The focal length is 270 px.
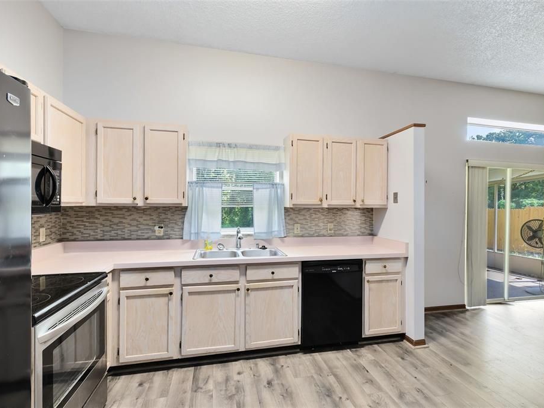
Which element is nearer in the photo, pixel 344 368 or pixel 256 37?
pixel 344 368

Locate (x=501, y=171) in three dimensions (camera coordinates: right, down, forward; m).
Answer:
(3.36, -0.48, 3.84)

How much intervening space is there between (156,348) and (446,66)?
14.4 ft

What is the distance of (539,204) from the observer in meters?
3.95

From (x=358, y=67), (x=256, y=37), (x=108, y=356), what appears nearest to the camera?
(x=108, y=356)

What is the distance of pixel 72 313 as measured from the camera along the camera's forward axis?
153 centimetres

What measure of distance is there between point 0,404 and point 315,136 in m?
2.84

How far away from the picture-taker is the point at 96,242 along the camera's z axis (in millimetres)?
2823

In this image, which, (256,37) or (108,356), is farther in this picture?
(256,37)

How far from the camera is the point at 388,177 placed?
316 centimetres

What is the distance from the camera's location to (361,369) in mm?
2358

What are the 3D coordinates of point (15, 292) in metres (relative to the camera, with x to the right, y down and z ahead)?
(-0.87, 0.30, 0.97)

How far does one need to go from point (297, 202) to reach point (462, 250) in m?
2.56

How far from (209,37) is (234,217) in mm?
1930

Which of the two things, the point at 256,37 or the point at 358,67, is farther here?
the point at 358,67

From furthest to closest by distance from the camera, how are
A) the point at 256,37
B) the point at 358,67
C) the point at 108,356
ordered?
the point at 358,67
the point at 256,37
the point at 108,356

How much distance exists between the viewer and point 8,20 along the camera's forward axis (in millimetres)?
2100

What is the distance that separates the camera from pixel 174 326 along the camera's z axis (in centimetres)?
239

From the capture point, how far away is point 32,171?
1.65m

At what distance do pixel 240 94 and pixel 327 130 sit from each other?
1.13m

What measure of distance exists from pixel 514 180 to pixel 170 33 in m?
4.94

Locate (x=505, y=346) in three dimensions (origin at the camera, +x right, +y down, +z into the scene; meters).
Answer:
(2.42, 1.47, 2.71)

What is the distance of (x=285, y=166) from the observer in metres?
3.14
